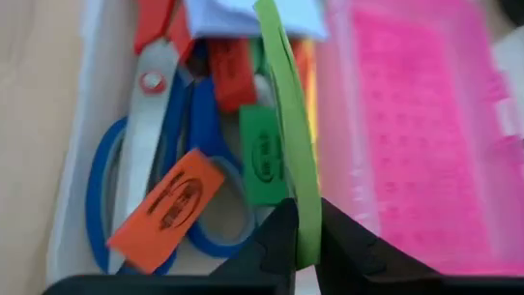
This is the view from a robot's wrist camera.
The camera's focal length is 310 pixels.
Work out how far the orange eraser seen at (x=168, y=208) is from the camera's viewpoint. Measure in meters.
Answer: 0.121 meters
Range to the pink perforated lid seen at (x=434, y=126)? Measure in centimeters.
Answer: 25.1 centimeters
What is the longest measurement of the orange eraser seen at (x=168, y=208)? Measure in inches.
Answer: 1.9 inches
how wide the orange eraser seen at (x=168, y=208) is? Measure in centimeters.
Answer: 2.1 centimeters
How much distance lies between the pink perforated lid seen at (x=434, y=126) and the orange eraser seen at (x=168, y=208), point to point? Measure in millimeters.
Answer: 220 millimeters
